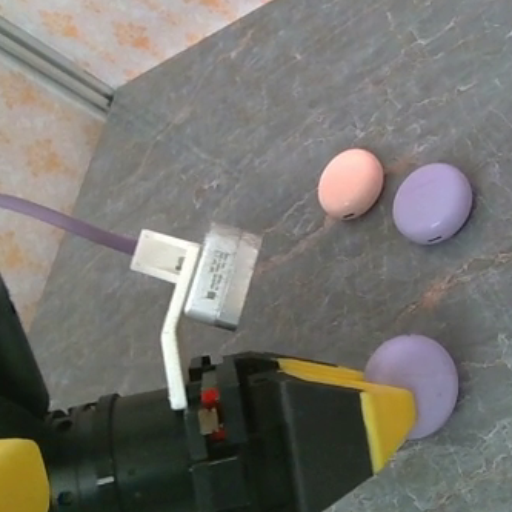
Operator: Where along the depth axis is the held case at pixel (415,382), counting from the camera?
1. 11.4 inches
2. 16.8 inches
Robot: 1
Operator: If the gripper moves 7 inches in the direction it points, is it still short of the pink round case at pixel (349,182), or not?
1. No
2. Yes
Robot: 2
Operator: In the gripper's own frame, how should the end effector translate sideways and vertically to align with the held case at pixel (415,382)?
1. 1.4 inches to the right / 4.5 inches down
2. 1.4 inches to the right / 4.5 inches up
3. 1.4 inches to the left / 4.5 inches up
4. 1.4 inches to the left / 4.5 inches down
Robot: 1
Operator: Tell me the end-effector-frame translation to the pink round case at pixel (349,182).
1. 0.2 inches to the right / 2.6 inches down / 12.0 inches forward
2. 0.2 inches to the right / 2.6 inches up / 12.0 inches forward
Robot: 1
